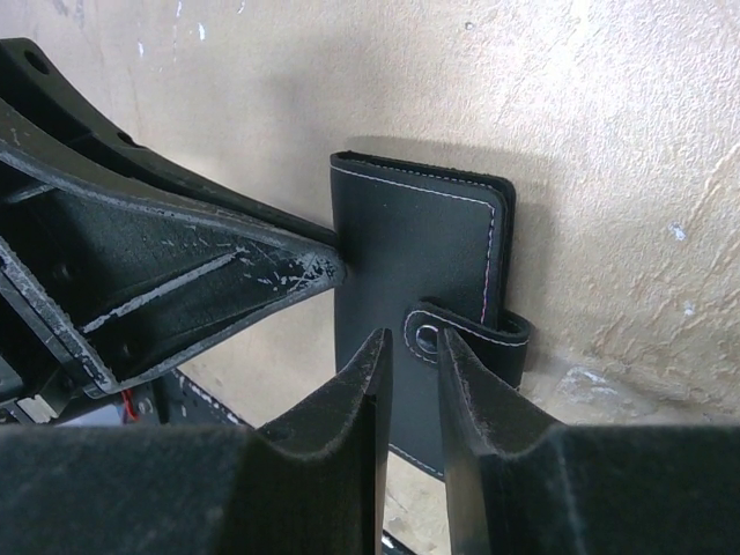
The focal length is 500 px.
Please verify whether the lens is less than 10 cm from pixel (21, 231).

No

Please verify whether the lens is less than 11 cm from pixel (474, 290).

No

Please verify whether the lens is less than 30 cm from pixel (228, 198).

Yes

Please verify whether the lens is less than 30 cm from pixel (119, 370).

Yes

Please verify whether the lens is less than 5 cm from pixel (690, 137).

No

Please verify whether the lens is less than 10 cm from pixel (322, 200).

No

